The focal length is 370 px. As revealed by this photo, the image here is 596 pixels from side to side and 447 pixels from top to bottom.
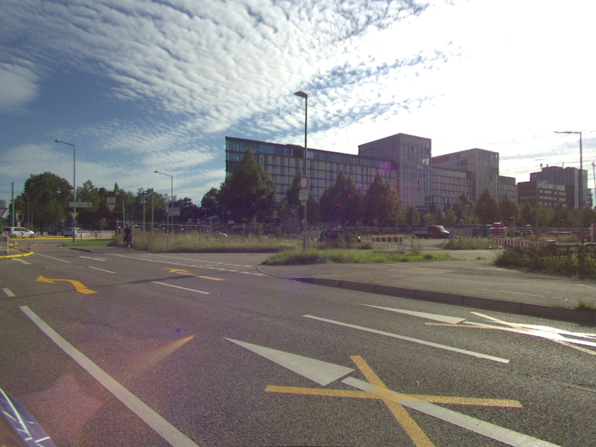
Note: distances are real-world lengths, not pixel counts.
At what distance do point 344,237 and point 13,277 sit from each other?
25.8 m

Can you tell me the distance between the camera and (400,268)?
13.3 m

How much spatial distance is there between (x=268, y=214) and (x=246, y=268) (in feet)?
167

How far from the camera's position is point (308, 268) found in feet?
45.1

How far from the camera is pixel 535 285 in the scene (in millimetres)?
8377

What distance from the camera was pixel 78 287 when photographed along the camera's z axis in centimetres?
919

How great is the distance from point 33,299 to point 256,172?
57.0 meters

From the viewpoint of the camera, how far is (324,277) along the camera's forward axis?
10048mm

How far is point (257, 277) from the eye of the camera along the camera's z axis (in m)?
11.4

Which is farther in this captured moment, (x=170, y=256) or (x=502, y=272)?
(x=170, y=256)

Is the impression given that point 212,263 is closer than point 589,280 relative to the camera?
No

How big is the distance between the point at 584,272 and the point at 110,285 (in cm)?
1326

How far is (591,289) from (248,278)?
8.51 m

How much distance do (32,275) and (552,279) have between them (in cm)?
1533

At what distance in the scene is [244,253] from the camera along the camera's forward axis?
26.2 meters

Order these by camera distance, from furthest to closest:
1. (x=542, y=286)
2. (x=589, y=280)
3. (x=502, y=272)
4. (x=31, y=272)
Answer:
1. (x=31, y=272)
2. (x=502, y=272)
3. (x=589, y=280)
4. (x=542, y=286)

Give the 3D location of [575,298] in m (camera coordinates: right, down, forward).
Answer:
(5.11, 1.34, 6.72)

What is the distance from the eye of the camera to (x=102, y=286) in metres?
9.41

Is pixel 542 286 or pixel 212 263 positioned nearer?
pixel 542 286

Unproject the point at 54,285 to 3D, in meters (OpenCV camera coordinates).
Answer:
(-6.35, 1.56, 9.85)

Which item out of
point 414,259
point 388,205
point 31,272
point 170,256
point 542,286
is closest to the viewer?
point 542,286

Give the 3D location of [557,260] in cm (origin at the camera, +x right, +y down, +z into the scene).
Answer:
(849, 120, 1197)

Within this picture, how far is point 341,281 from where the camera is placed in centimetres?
921
